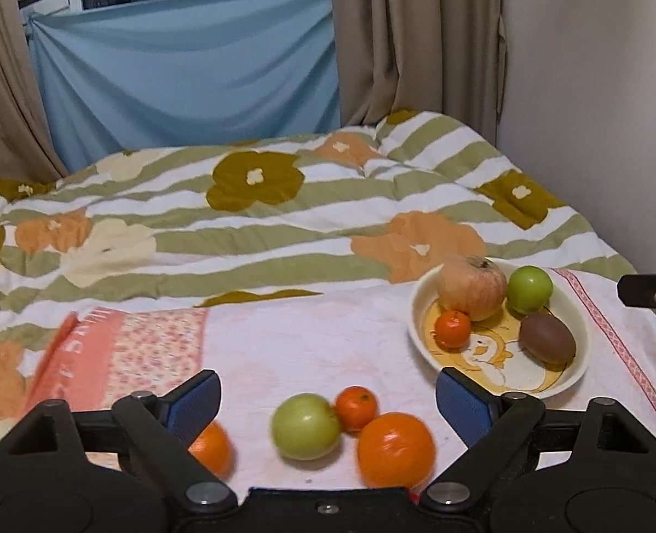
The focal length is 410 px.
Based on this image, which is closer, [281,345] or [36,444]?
[36,444]

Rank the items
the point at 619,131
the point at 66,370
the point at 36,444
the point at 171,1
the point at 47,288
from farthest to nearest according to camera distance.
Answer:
the point at 171,1 > the point at 619,131 > the point at 47,288 > the point at 66,370 > the point at 36,444

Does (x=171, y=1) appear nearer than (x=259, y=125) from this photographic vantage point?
Yes

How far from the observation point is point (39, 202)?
1.049m

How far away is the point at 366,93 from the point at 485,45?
49.8 centimetres

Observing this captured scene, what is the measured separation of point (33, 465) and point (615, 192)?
1277 millimetres

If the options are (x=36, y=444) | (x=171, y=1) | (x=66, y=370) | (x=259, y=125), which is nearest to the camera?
(x=36, y=444)

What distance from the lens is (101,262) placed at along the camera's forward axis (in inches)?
32.53

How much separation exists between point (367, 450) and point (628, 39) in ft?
3.758

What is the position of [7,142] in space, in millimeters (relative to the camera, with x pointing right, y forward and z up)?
(-1207, 1138, 484)

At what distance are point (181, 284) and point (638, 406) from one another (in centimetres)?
78.9

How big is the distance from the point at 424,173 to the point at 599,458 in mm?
990

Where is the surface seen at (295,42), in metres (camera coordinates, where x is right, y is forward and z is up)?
(-0.120, 1.353, 0.831)

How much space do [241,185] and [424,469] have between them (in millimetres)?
876

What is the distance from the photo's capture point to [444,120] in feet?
3.848

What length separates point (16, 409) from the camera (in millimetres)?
534

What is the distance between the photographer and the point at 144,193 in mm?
1048

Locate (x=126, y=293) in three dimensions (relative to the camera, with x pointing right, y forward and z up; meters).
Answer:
(-0.417, 0.775, -0.053)

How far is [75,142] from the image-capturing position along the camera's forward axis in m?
1.347

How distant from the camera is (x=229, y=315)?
44.7 cm

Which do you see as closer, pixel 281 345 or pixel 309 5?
pixel 281 345

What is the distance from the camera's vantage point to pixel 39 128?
116.7 cm

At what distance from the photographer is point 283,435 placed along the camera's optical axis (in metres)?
0.289
